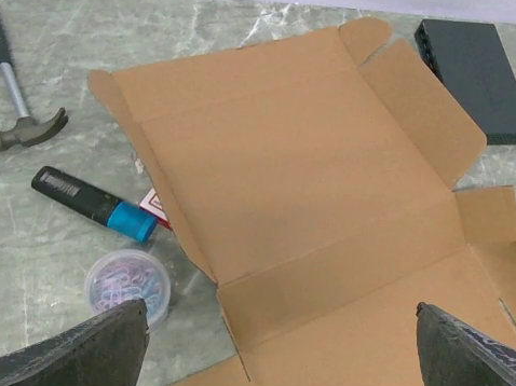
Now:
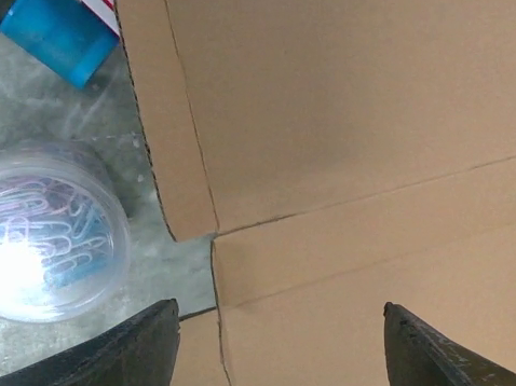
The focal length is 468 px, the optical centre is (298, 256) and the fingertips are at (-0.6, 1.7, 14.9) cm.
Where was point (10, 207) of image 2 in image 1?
[113, 282]
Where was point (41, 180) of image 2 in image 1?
[126, 266]
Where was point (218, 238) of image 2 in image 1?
[219, 289]
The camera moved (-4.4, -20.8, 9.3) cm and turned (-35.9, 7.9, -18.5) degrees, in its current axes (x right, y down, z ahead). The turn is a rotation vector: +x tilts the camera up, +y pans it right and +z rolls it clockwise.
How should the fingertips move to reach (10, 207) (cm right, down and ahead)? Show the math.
Same point in image 1: (113, 282)
Lens distortion: small
Without the rotation = (113, 282) rotated by (35.9, -7.9, 18.5) degrees = (34, -154)
Parallax in y = -154 - 207 = -361 px
Pixels from centre = -154 - 256 = -410 px
Depth = (focal length · move down - pixels from centre · move ahead) / parallax = (468 · (-20.8) - (-410) · 9.3) / (-361) = (-9734.4 - (-3813)) / (-361) = -5921.4 / (-361) = 16.4 cm
Right of the camera = (x - centre x) · depth / focal length = (10 - 298) · 16.4 / 468 = -10.1 cm
Down from the camera = (y - centre y) · depth / focal length = (207 - 256) · 16.4 / 468 = -1.7 cm
Offset = (right, down, depth) - fingertips = (-10.1, -1.7, 16.4) - (-0.6, 1.7, 14.9) = (-9.5, -3.4, 1.5) cm
If I closed now, would that point be between the fingertips? no
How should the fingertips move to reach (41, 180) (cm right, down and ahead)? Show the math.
Same point in image 1: (126, 266)
Lens distortion: small
Without the rotation = (126, 266) rotated by (35.9, -7.9, 18.5) degrees = (54, -174)
Parallax in y = -174 - 180 = -354 px
Pixels from centre = -174 - 256 = -430 px
Depth = (focal length · move down - pixels from centre · move ahead) / parallax = (468 · (-20.8) - (-430) · 9.3) / (-354) = (-9734.4 - (-3999)) / (-354) = -5735.4 / (-354) = 16.2 cm
Right of the camera = (x - centre x) · depth / focal length = (41 - 298) · 16.2 / 468 = -8.9 cm
Down from the camera = (y - centre y) · depth / focal length = (180 - 256) · 16.2 / 468 = -2.6 cm
Offset = (right, down, depth) - fingertips = (-8.9, -2.6, 16.2) - (-0.6, 1.7, 14.9) = (-8.3, -4.3, 1.3) cm
If I closed now, would that point be between the fingertips? no
